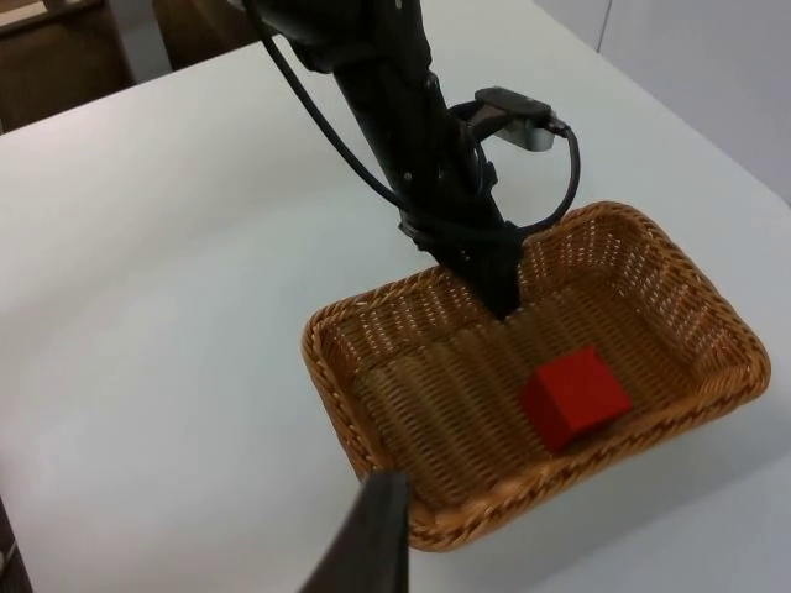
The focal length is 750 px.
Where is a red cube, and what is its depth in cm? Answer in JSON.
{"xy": [572, 397], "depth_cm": 50.4}
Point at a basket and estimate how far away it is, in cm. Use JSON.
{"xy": [445, 524], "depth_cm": 47.1}
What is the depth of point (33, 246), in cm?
65.9
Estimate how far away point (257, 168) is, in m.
0.717
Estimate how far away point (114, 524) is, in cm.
51.9
